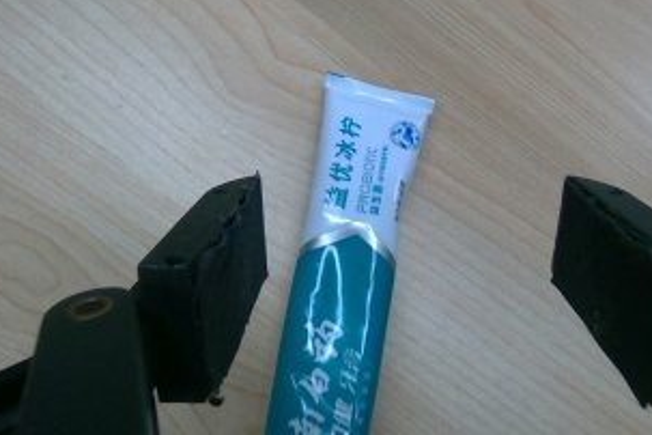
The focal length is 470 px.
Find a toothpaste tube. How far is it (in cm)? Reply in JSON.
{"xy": [373, 125], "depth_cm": 18.4}
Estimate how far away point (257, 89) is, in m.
0.194
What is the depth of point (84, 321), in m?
0.063
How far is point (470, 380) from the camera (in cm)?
17.7
